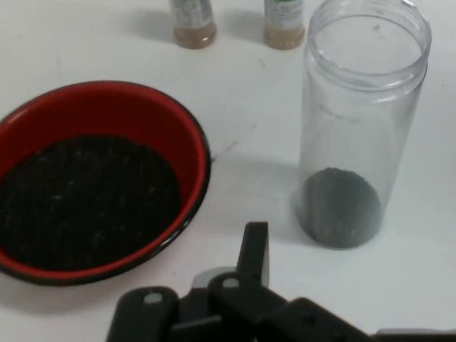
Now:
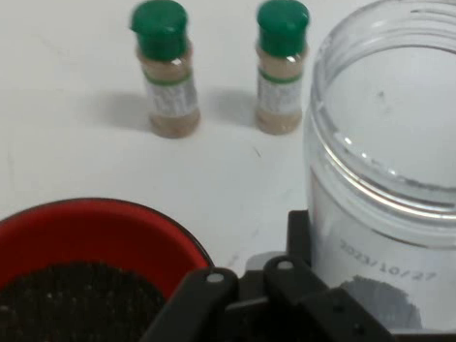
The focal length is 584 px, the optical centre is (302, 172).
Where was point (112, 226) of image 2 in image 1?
[130, 104]
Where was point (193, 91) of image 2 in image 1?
[208, 6]
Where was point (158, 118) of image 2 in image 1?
[179, 30]
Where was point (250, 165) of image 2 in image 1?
[255, 74]
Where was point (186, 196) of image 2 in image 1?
[198, 95]
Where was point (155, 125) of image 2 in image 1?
[178, 37]
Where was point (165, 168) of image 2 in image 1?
[183, 72]
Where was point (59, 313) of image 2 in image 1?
[84, 165]
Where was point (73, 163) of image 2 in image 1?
[108, 64]
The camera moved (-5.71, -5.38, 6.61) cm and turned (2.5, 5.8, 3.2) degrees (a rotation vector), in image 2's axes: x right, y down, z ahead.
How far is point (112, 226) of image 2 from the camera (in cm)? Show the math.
Same point in image 1: (130, 104)
Lens distortion: small
Without the rotation = (130, 104) rotated by (-2.5, -5.8, -3.2) degrees = (61, 139)
Disparity in y = 139 - 226 = -87 px
Pixels from centre = 139 - 172 = -33 px
Depth = (focal length · move down - pixels from centre · move ahead) / disparity = (584 · (-5.38) - (-33) · 6.61) / (-87) = (-3141.92 - (-218.13)) / (-87) = -2923.79 / (-87) = 33.6 cm
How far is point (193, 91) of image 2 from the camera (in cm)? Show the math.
Same point in image 1: (208, 6)
Lens distortion: small
Without the rotation = (208, 6) rotated by (-2.5, -5.8, -3.2) degrees = (139, 37)
Disparity in x = 139 - 193 = -54 px
Pixels from centre = 139 - 302 = -163 px
Depth = (focal length · move right - pixels from centre · move ahead) / disparity = (584 · (-5.71) - (-163) · 6.61) / (-54) = (-3334.64 - (-1077.43)) / (-54) = -2257.21 / (-54) = 41.8 cm
